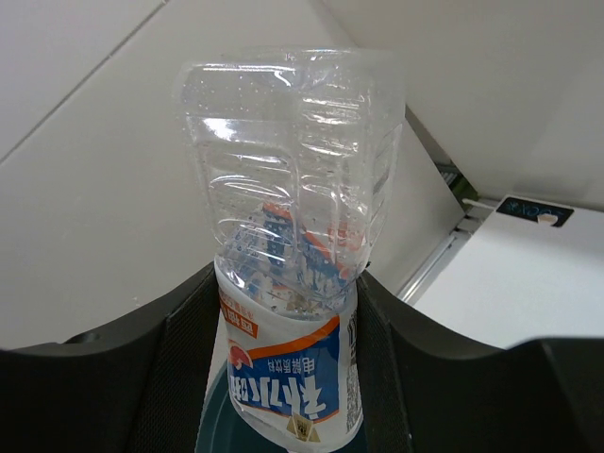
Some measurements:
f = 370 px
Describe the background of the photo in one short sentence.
The background is mostly plain, pale wall-like surfaces, with a flat white panel on the right.
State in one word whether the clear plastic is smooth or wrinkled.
Wrinkled
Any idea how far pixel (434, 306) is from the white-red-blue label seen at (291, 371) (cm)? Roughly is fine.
48
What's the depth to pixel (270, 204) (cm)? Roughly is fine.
14
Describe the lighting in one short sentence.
The lighting is dim, with bright reflections on the clear plastic.
